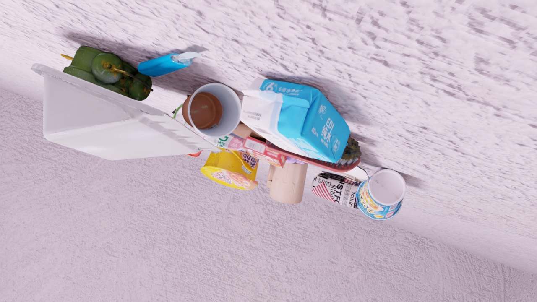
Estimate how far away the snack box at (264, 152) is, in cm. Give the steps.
Endpoints: (244, 142), (285, 161)
Physical span ≈ 9.2 cm
Span in the image = √((285 − 244)² + (161 − 142)²) = 45 px
Focal length ≈ 380 px
Distance from the camera = focal length × physical span / span in the image = 380 × 9.2 / 45 = 77.7 cm
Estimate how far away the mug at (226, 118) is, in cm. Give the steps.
Endpoints: (214, 82), (214, 138)
Physical span ≈ 8.6 cm
Span in the image = 138 − 82 = 56 px
Distance from the camera = focal length × physical span / span in the image = 380 × 8.6 / 56 = 58.4 cm
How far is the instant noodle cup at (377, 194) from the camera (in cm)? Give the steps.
Endpoints: (381, 169), (380, 220)
Physical span ≈ 10.3 cm
Span in the image = √((381 − 380)² + (220 − 169)²) = 51 px
Distance from the camera = focal length × physical span / span in the image = 380 × 10.3 / 51 = 76.7 cm
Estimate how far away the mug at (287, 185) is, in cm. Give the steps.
Endpoints: (287, 162), (287, 204)
Physical span ≈ 10.5 cm
Span in the image = 204 − 162 = 42 px
Distance from the camera = focal length × physical span / span in the image = 380 × 10.5 / 42 = 95.0 cm
